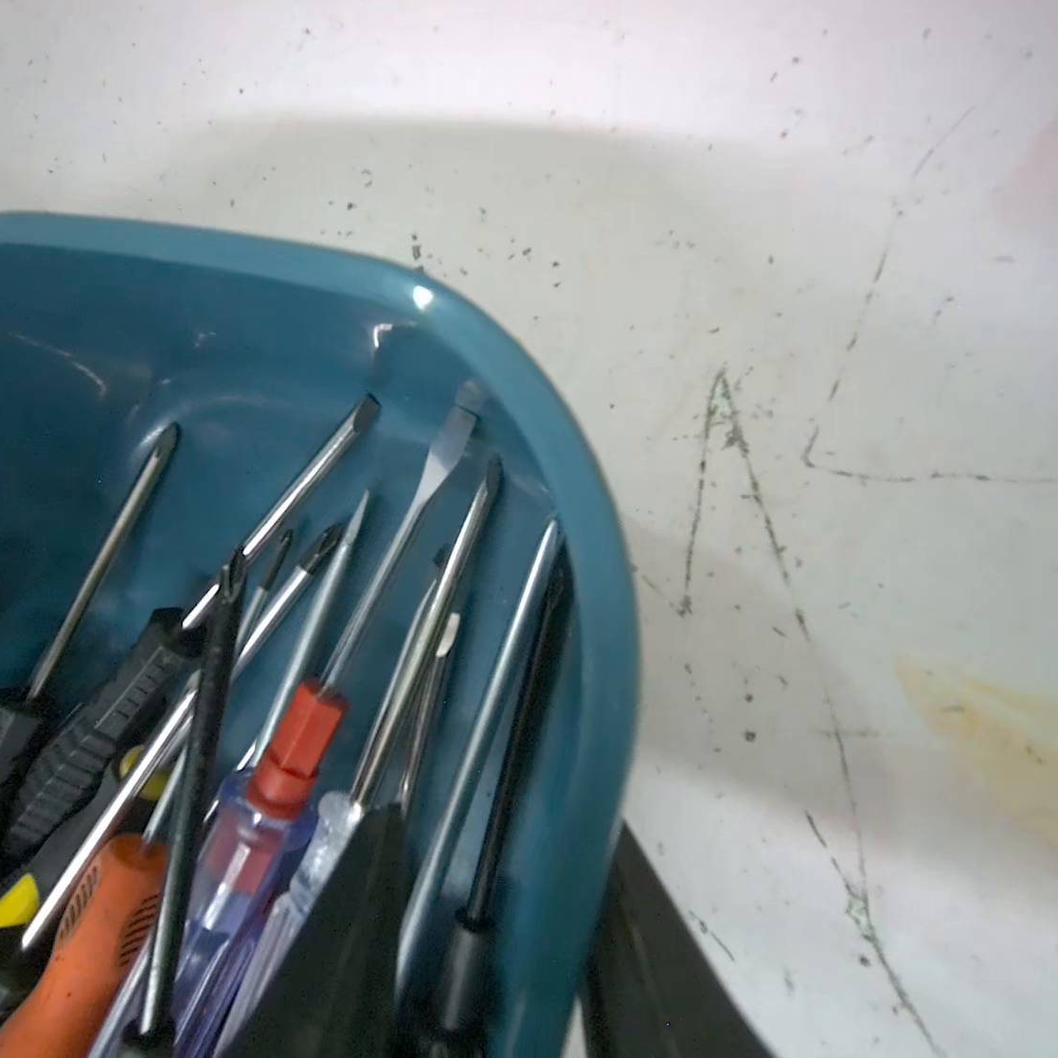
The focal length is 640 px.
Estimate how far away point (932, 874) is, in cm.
11.7
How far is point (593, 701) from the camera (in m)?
0.073
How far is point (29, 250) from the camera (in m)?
0.119
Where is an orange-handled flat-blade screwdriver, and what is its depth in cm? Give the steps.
Pixel: (106, 922)
Edge pixels: (55, 941), (122, 979)
Span in the image = √((122 - 55)² + (979 - 941)²) = 77 px
True span ≈ 1.7 cm
Distance = focal length × true span / span in the image = 640 × 1.7 / 77 = 14.1 cm
